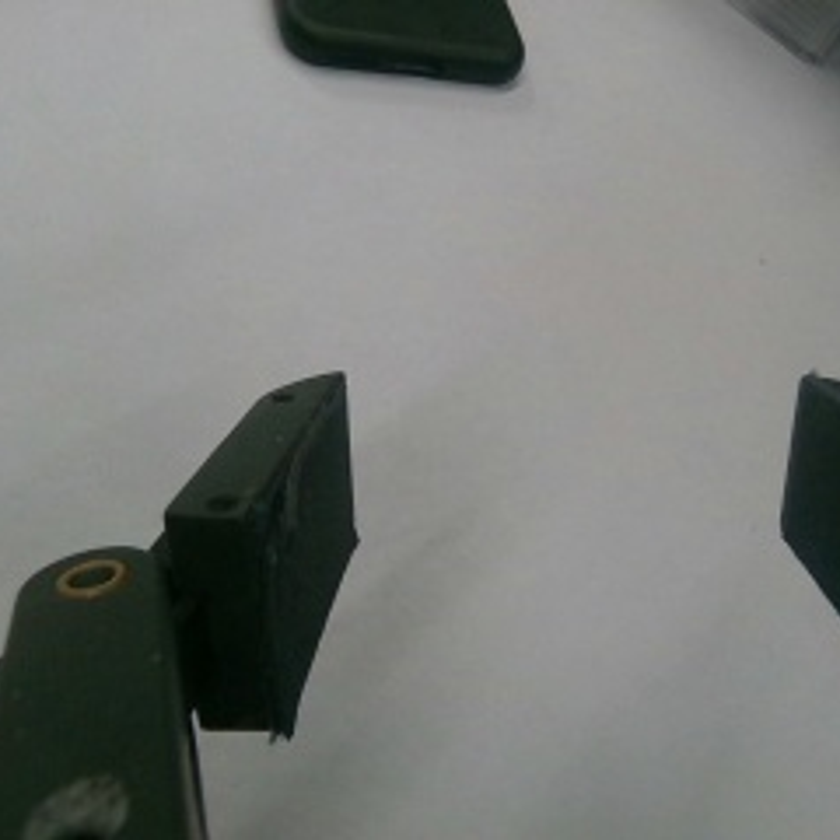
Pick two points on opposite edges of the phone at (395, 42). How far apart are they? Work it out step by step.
True span ≈ 7.5 cm
Edge pixels: (285, 42), (523, 42)
Apparent span = 523 − 285 = 238 px
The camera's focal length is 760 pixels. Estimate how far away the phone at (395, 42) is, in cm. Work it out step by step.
Distance from the camera = focal length × true span / apparent span = 760 × 7.5 / 238 = 23.9 cm
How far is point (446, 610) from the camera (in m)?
0.155
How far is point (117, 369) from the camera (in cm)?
15.7
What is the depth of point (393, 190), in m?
0.206
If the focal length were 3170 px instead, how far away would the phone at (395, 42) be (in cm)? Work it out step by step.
Distance from the camera = focal length × true span / apparent span = 3170 × 7.5 / 238 = 99.9 cm
